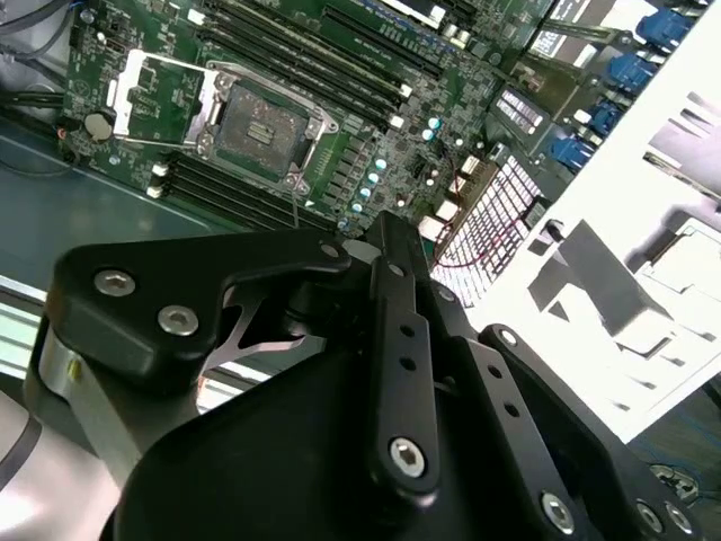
**Question:** Work out which of point 264,302 and point 720,250 is closer to the camera. Answer in a sentence.
**Answer:** Point 264,302 sits closer.

**Question:** What's the distance from my viewpoint to point 308,311, in millimeters? Answer in a sentence.
**Answer:** I'd say 108 mm.

**Question:** Find the real distance, not the image one, between point 308,311 and point 437,277. Use millimeters. Tell me briefly.
**Answer:** Just about 232 mm.

